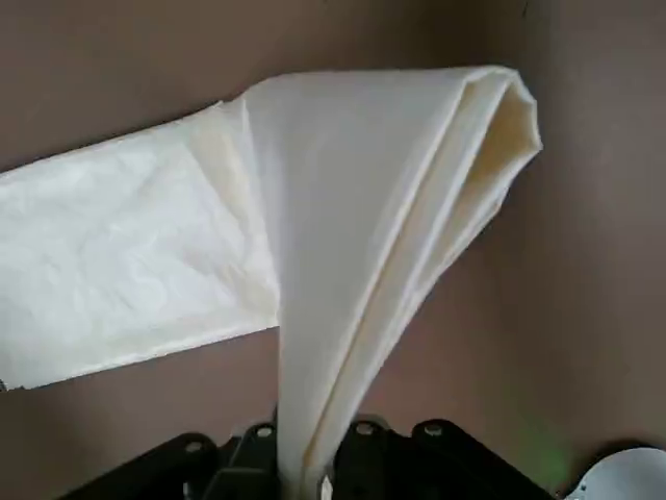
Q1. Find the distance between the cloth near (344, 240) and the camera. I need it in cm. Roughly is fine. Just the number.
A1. 16

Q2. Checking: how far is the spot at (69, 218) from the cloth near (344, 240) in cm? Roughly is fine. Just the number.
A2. 38

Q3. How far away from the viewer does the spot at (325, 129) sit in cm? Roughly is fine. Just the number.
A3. 20

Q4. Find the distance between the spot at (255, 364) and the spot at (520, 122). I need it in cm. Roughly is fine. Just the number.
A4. 41

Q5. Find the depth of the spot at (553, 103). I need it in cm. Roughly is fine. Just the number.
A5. 39

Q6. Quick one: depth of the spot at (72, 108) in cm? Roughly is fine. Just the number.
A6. 39

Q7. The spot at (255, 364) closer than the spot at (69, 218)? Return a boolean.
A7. false

